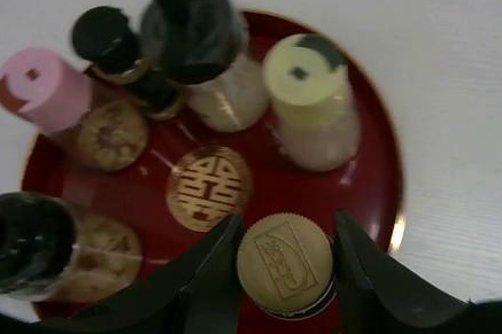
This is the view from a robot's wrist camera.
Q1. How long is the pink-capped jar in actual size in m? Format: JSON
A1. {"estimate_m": 0.113}

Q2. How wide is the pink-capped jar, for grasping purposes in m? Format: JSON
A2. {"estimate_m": 0.051}

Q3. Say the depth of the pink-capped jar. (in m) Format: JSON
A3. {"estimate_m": 0.329}

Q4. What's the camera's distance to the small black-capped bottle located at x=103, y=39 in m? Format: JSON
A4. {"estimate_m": 0.288}

